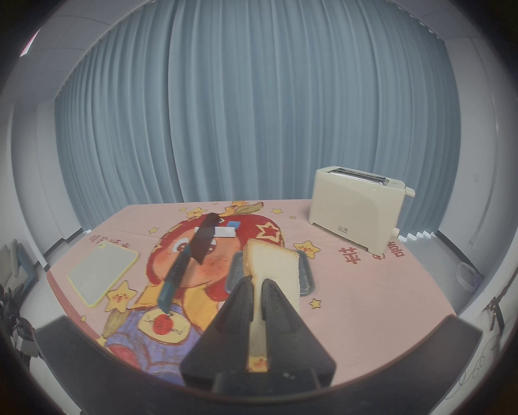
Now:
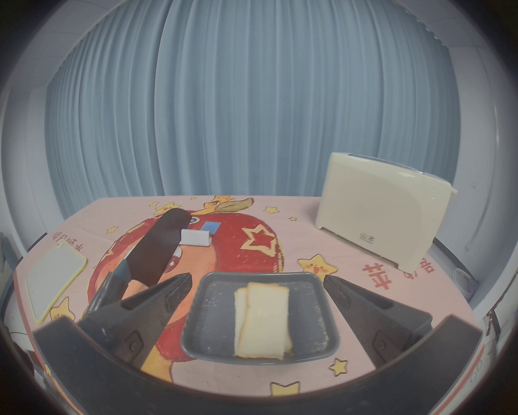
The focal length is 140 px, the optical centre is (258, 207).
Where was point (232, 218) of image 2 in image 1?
[248, 218]
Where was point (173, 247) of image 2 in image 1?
[210, 239]
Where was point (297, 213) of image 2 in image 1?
[295, 212]
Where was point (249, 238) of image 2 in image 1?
[261, 231]
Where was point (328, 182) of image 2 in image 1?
[314, 191]
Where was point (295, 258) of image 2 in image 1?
[292, 243]
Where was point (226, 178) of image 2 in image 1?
[238, 183]
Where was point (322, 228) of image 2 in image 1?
[313, 224]
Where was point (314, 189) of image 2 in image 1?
hidden
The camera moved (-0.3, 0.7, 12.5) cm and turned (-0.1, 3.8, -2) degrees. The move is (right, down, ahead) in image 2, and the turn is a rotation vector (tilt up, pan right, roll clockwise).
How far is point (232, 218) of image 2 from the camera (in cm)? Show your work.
In image 1: (248, 218)
Lens distortion: small
Without the rotation = (248, 218) rotated by (0.1, -3.8, 2) degrees = (238, 217)
Disparity in x = 238 - 232 = 6 px, too small to triangulate
Depth by eye ≈ 32.7 cm
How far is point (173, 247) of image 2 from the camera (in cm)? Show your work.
In image 1: (210, 239)
Lens distortion: too large to triangulate
Depth by eye ≈ 21.3 cm
